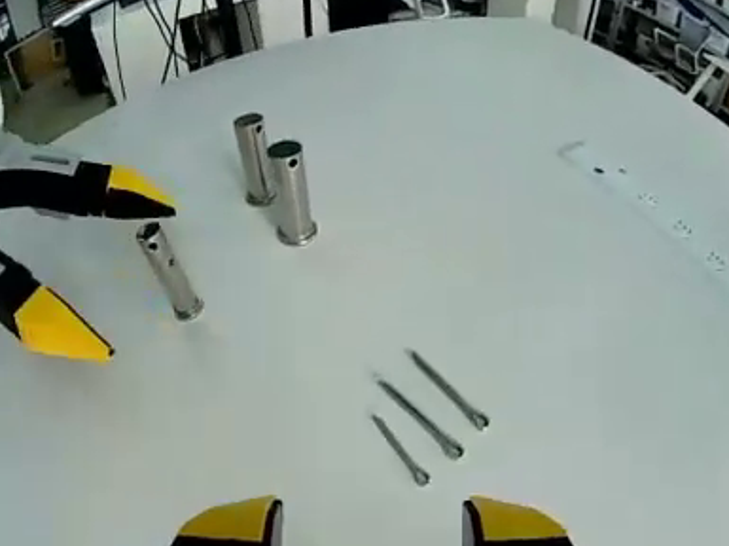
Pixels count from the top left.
Q: camera to the spot at pixel (470, 44) distance pls
[m]
A: Around 0.564 m
Q: Q: distance between the spot at pixel (281, 40) and the spot at pixel (470, 44)? [m]
A: Around 1.635 m
Q: Tell me the distance from the viewpoint to the spot at pixel (281, 40). [m]
A: Around 1.826 m
